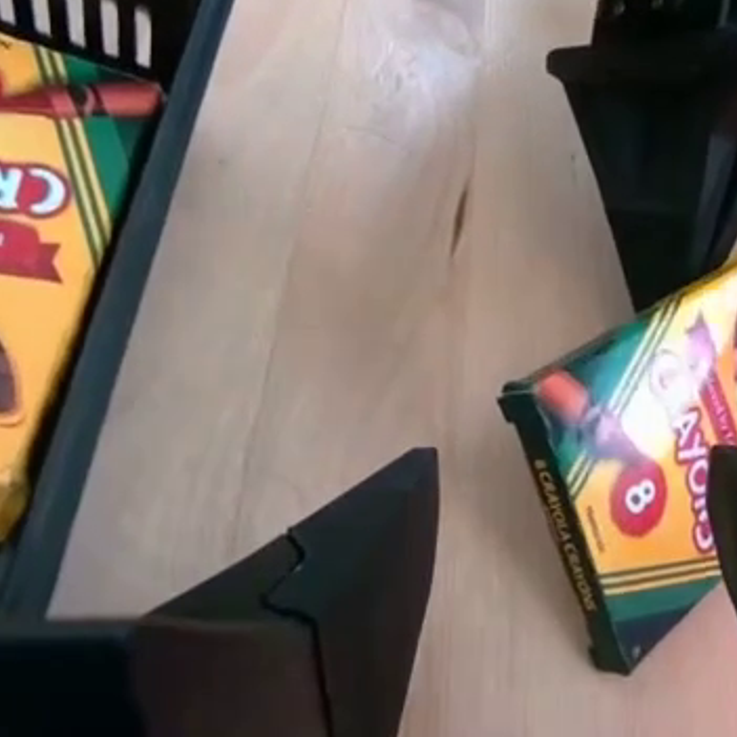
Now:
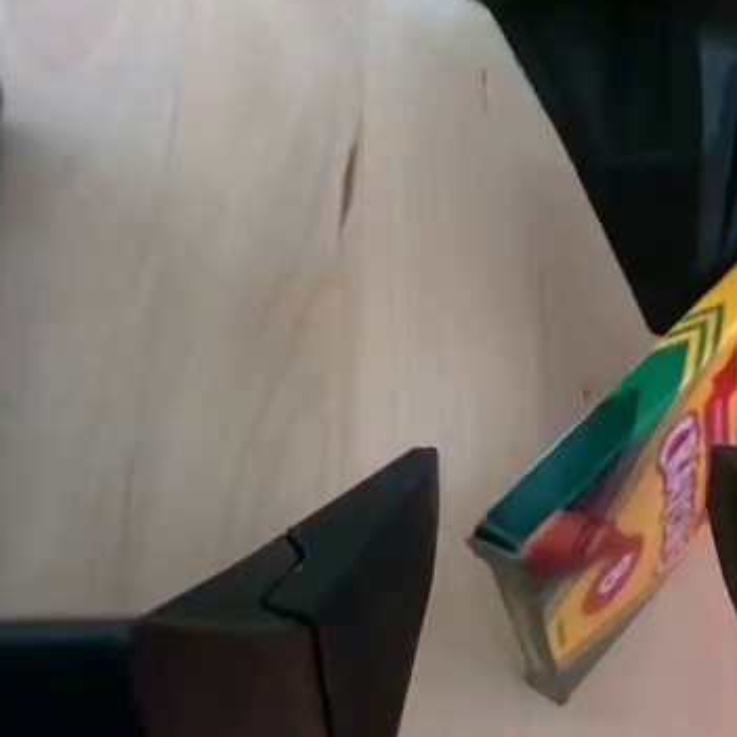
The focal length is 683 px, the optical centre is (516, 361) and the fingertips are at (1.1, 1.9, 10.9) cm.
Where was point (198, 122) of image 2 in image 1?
[338, 147]
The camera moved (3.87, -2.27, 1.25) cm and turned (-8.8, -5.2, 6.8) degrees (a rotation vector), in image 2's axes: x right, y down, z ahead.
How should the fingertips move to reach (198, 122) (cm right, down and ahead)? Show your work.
In image 1: (338, 147)
Lens distortion: small
With the camera's turn undone = (338, 147) rotated by (8.8, 5.2, -6.8) degrees = (363, 52)
Shift in x = 363 − 198 = 165 px
Pixels from centre = 363 − 516 = -153 px
Depth = (focal length × move right − pixels from centre × move ahead) / shift = (683 × 3.87 − (-153) × 1.25) / 165 = (2643.21 − (-191.25)) / 165 = 2834.46 / 165 = 17.2 cm
Right of the camera = (x − centre x) × depth / focal length = (198 − 516) × 17.2 / 683 = -8.0 cm
Down from the camera = (y − centre y) × depth / focal length = (122 − 361) × 17.2 / 683 = -6.0 cm
From the fingertips = (right, down, depth) − fingertips = (-8.0, -6.0, 17.2) − (1.1, 1.9, 10.9) = (-9.1, -7.9, 6.3) cm
Between the fingers? no
